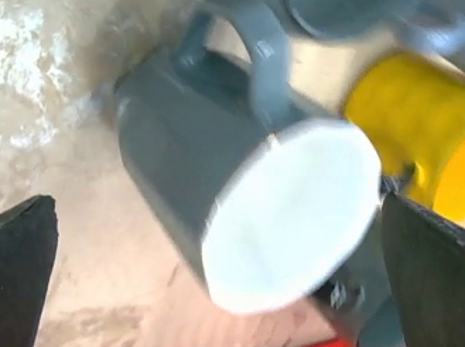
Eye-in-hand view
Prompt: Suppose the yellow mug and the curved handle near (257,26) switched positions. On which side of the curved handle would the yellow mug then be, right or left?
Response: left

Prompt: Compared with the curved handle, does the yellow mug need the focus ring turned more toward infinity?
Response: yes

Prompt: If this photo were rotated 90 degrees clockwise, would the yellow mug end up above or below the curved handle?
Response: below

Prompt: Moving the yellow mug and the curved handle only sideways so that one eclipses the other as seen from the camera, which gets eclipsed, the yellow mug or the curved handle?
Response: the yellow mug

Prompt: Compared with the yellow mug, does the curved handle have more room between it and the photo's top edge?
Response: no

